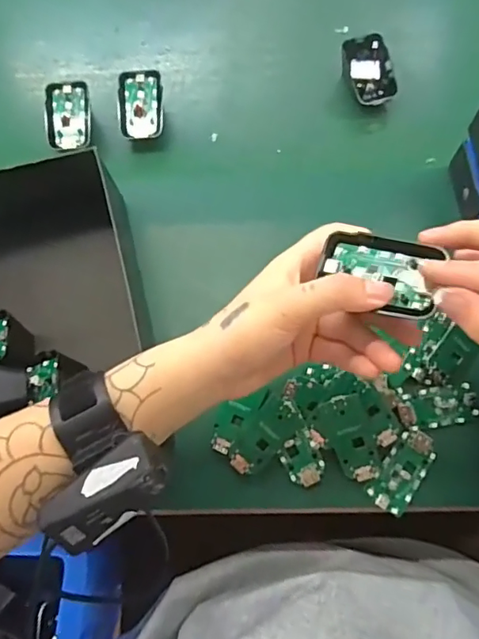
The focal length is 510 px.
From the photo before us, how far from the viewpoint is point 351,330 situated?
312 millimetres

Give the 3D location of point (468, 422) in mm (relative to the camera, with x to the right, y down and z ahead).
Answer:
(181, 80, 415)

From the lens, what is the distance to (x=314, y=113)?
51.8 cm

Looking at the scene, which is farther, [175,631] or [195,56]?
[195,56]

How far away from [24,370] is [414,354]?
0.313 meters

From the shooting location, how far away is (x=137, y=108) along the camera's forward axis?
497 millimetres

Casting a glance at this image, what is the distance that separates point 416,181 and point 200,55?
0.915 feet

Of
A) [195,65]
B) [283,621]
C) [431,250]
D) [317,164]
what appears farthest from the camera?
[195,65]

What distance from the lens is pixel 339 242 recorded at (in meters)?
0.302

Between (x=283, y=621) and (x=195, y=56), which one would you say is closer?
(x=283, y=621)

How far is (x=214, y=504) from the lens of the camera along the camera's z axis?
40.9 cm

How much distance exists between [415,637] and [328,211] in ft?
1.136

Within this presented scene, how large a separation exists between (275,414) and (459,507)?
0.505ft

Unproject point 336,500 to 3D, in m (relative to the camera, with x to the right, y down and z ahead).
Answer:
(0.075, 0.138, 0.406)

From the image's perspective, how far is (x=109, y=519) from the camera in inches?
10.44

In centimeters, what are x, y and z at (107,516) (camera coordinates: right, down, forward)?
(-6.7, 9.8, 26.5)

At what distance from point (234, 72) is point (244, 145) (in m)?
0.094

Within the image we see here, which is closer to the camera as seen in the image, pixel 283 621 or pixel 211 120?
pixel 283 621

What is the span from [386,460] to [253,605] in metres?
0.152

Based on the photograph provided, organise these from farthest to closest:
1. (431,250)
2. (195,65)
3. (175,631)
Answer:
(195,65) → (175,631) → (431,250)

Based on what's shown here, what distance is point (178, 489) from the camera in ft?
1.364

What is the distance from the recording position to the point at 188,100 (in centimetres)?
52.9

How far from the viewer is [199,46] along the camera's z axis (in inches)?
22.18
